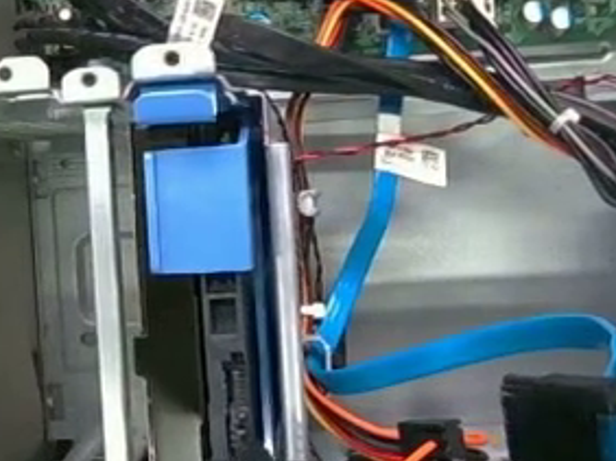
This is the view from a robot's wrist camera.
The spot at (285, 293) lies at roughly 193 mm from the camera.
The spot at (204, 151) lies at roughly 179 mm from the camera.
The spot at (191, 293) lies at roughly 186 mm from the camera.
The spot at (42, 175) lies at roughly 330 mm from the camera.
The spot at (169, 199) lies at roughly 180 mm from the camera.
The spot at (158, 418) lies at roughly 188 mm from the camera.
